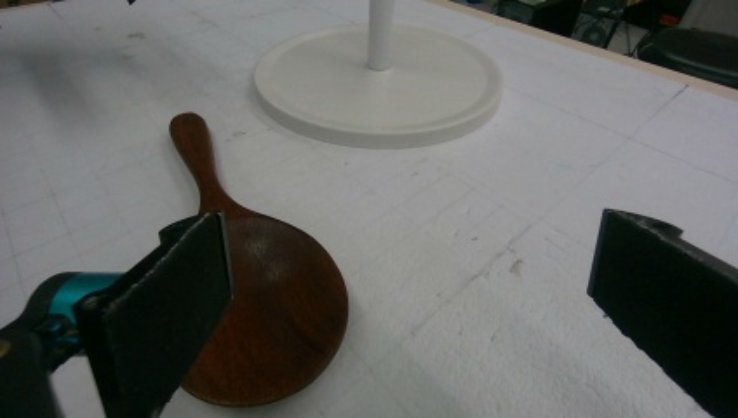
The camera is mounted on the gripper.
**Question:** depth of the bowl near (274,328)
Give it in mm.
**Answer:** 146 mm

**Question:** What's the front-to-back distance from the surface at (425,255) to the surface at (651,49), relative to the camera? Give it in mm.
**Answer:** 770 mm

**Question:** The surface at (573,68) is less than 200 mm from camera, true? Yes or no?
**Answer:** no

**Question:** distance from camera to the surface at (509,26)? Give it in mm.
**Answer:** 434 mm

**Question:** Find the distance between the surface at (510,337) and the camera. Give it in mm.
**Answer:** 159 mm

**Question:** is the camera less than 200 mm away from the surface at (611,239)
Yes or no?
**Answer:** yes

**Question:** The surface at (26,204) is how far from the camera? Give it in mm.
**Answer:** 211 mm

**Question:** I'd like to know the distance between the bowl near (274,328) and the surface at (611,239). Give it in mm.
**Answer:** 117 mm

